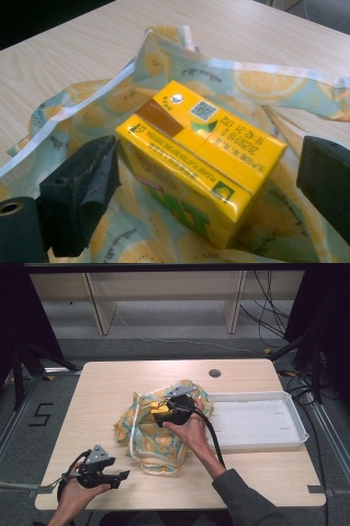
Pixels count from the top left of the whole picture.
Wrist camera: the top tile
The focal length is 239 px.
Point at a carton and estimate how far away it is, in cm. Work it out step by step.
Location: (190, 165)
Opposite edges: (124, 122), (254, 197)
Apparent size = sqrt((254 - 124)^2 + (197 - 122)^2) = 150 px
Actual size: about 6.4 cm
Distance from the camera = focal length * actual size / apparent size = 239 * 6.4 / 150 = 10.2 cm
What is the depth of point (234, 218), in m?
0.083
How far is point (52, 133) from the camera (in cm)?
14.7
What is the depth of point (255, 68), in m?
0.175
